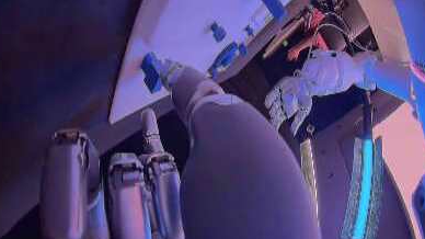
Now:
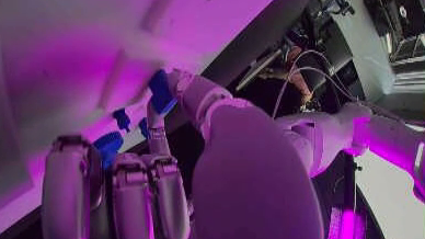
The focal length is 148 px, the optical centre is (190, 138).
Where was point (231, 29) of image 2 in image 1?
out of view
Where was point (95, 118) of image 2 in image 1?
[244, 24]
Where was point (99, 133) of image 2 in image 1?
[235, 37]
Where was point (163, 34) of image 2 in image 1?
out of view
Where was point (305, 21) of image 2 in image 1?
out of view
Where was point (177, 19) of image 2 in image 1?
out of view
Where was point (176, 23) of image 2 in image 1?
out of view
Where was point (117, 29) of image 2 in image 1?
out of view
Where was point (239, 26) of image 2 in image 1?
out of view
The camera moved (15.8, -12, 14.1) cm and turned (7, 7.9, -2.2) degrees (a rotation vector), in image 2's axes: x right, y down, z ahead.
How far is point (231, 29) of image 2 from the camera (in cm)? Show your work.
Same point in image 1: out of view, so can't triangulate
Estimated depth ≈ 15.4 cm
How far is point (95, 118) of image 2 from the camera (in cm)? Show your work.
Same point in image 1: (244, 24)
Lens distortion: too large to triangulate
Estimated depth ≈ 11.9 cm
